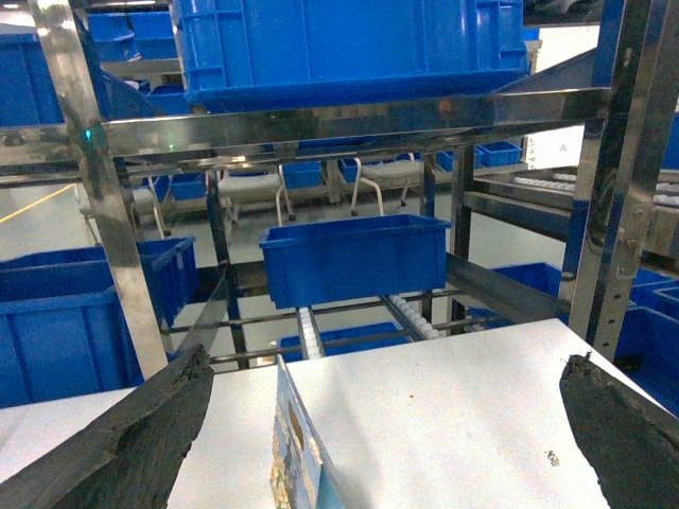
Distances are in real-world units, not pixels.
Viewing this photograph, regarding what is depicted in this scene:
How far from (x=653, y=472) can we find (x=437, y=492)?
0.392 metres

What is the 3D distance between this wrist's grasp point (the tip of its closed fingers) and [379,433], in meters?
0.426

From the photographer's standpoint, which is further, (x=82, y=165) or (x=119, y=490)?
(x=82, y=165)

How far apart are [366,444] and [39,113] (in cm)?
73.1

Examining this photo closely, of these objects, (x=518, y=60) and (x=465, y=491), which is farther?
(x=518, y=60)

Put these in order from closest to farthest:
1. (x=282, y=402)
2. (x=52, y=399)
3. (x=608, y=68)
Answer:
(x=282, y=402), (x=608, y=68), (x=52, y=399)

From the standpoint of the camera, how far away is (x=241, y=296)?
4.316ft

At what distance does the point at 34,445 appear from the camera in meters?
0.505

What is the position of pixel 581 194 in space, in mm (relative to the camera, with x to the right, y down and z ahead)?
(341, -102, 621)

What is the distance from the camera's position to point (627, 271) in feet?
2.306

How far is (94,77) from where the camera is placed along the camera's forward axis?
1.493 feet

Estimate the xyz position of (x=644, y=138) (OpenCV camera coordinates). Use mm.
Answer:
(419, -178, 601)

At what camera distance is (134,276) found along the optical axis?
0.528 meters

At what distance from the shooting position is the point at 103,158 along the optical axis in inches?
18.56

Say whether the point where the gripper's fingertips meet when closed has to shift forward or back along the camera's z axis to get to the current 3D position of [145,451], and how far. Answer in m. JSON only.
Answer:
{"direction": "back", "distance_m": 0.028}

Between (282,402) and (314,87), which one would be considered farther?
(314,87)

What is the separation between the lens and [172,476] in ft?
0.278

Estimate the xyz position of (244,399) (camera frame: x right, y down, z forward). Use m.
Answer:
(-0.135, 0.176, 0.553)

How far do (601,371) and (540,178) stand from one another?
148.2cm

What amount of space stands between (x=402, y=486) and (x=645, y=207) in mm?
556

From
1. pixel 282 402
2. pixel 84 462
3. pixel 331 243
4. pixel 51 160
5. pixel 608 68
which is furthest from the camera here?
pixel 331 243

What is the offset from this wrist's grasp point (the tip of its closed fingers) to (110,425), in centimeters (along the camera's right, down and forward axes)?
(-4.9, 0.4, -3.0)

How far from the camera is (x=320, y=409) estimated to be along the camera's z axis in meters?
0.532

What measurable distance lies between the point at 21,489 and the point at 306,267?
97.6cm

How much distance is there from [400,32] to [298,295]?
2.242 ft

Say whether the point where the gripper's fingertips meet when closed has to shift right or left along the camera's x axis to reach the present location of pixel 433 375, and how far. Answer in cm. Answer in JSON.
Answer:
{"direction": "right", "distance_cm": 10.6}

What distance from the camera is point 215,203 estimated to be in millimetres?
1216
